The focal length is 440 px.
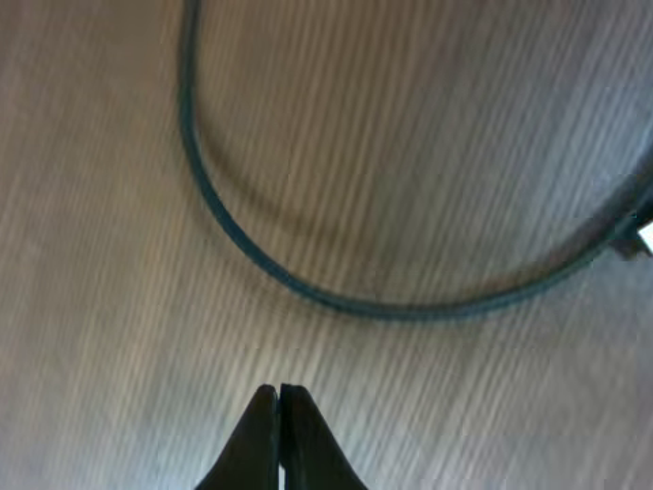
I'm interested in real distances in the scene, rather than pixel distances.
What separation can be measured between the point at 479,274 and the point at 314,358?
2.03 inches

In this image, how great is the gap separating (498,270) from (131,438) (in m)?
0.12

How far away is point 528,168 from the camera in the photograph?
0.12 m

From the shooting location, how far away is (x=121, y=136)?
137 millimetres

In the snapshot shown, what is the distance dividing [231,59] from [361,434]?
0.387 ft

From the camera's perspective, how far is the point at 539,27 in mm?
125

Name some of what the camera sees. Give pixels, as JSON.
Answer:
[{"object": "separate dark cable", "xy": [260, 259]}]

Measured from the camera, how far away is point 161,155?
13.5cm

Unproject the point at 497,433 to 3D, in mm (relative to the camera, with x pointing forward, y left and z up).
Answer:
(123, -45, -51)

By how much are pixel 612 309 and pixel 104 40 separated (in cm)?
17.1

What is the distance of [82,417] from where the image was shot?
13.5cm

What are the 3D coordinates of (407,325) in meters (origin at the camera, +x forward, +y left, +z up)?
(0.126, -0.022, -0.023)

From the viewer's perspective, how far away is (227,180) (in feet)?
0.44

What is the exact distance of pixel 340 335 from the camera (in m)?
0.13

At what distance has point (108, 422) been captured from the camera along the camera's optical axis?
0.13m
